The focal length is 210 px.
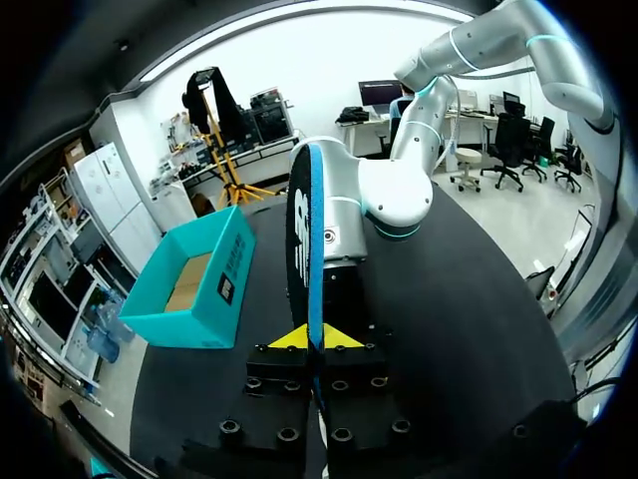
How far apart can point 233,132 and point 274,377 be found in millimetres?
2407

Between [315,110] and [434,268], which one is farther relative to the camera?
[315,110]

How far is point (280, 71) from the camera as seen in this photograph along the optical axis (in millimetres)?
2019

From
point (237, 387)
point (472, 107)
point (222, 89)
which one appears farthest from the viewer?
point (472, 107)

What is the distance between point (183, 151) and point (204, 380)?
3.272 metres

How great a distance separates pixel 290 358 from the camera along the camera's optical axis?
0.077 meters

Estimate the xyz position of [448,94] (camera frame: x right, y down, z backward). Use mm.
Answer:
(316, -362, -336)

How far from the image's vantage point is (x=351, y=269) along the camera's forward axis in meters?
0.259

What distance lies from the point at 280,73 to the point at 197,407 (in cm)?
310.1

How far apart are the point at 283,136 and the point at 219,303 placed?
7.636 feet

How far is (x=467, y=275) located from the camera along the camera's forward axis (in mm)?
368

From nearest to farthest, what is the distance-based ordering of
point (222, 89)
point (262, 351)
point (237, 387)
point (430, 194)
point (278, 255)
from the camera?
point (262, 351)
point (430, 194)
point (237, 387)
point (278, 255)
point (222, 89)

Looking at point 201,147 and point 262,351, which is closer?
point 262,351

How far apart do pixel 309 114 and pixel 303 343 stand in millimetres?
2930

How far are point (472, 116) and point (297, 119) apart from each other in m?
2.421

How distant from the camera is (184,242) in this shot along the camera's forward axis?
0.640m

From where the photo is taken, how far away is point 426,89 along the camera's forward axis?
1.139ft

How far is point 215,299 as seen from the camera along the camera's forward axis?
1.214 ft

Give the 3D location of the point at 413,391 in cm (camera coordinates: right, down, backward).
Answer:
(14.9, 22.8, -24.3)

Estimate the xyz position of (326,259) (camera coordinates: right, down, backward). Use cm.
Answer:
(1.1, 1.8, -25.0)

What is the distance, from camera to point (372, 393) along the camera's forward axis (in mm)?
62

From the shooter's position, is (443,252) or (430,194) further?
(443,252)

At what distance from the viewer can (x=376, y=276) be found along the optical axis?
0.439 m
